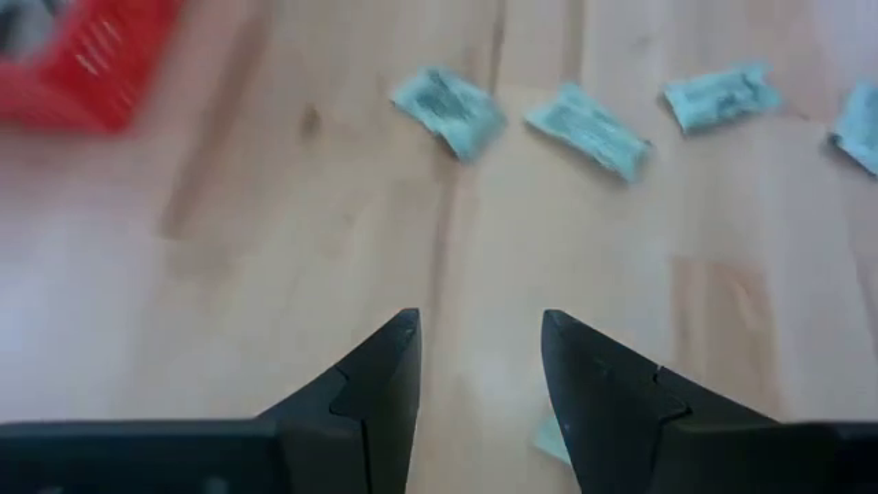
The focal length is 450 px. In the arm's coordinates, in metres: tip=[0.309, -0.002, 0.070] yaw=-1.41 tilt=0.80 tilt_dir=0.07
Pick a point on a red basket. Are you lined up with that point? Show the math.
Red basket: at (74, 89)
Spot straight below the gripper: (454, 377)
Offset right in the picture ≈ -0.144 m
Offset up in the picture ≈ 0.092 m
Picture right, in the arm's axes = (cos(yaw), sin(yaw)) = (cos(-1.41), sin(-1.41)) = (0.160, -0.987)
Picture up, in the arm's axes = (-sin(yaw), cos(yaw)) = (0.987, 0.160)
Move = offset right · picture right + offset up · picture up = -0.144 · (0.160, -0.987) + 0.092 · (0.987, 0.160) = (0.068, 0.157) m
Target = tip + move = (0.309, -0.002) + (0.068, 0.157) = (0.377, 0.155) m
Length of the move = √(0.068² + 0.157²) = 0.171 m
Lined up (within 0.02 m)? 0.171 ≥ 0.02, so no
